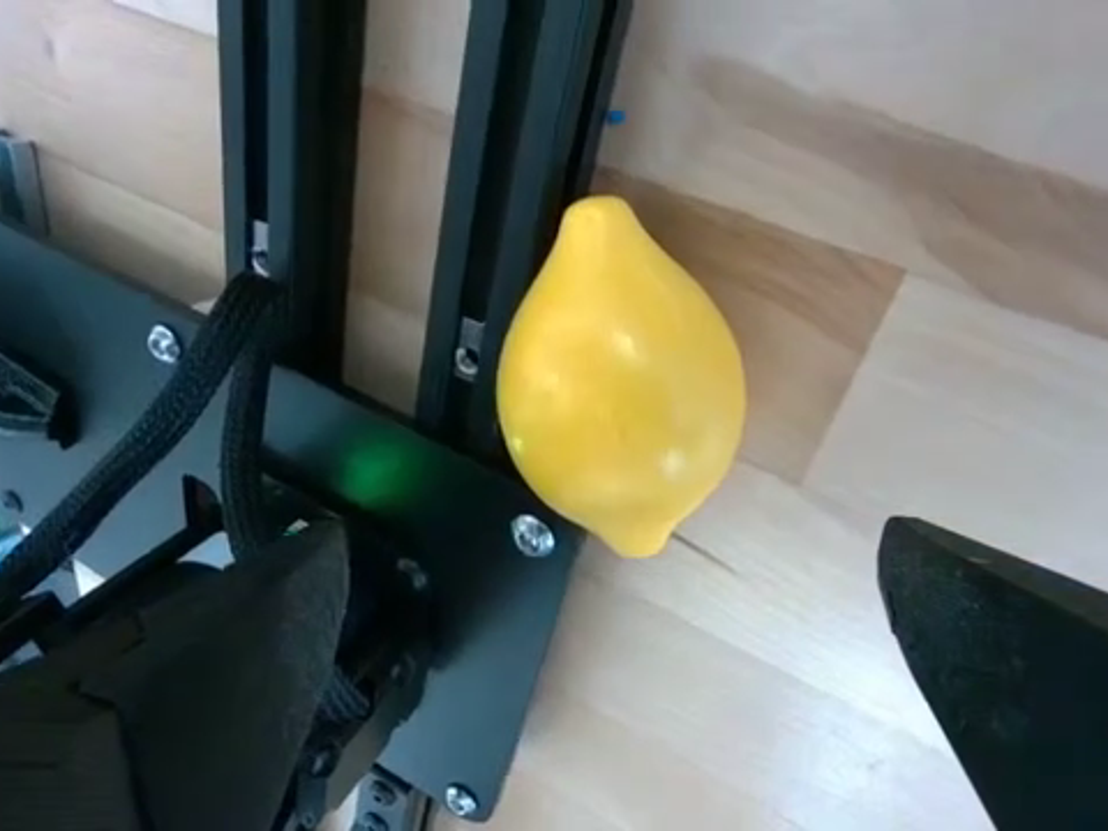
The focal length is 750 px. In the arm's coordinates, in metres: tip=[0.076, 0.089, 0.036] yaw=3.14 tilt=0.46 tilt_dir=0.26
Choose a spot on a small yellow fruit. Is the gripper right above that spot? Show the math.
Small yellow fruit: pixel (619, 361)
Where the gripper would land: (646, 476)
Error right in the image: about -0.006 m
Error up in the image: about 0.020 m
Image right, in the arm's axes = (cos(yaw), sin(yaw)) = (cos(3.14), sin(3.14)) = (-1.000, 0.002)
Image up, in the arm's axes = (-sin(yaw), cos(yaw)) = (-0.002, -1.000)
Move = error right * image right + error up * image up = -0.006 * (-1.000, 0.002) + 0.020 * (-0.002, -1.000) = (0.006, -0.020) m
New position = tip + move = (0.076, 0.089) + (0.006, -0.020) = (0.082, 0.069) m
Distance to move = sqrt(0.006^2 + (-0.020)^2) = 0.021 m
Lined up (within 0.02 m)? 0.021 >= 0.02, so no
